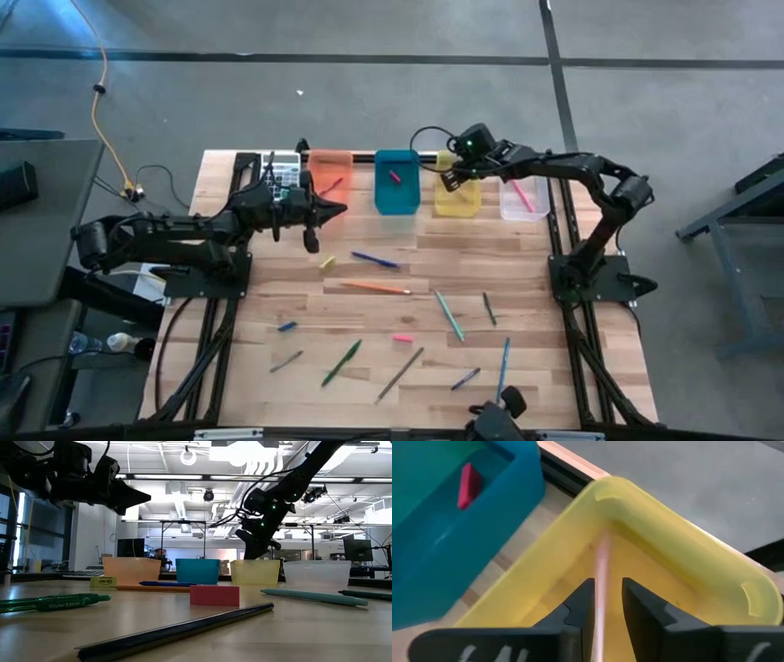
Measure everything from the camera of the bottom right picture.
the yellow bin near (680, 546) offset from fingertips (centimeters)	5 to the right, then 1 up, then 4 forward
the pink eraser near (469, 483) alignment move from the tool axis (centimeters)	13 to the left, then 5 up
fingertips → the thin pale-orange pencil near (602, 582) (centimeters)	7
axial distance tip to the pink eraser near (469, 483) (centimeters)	11
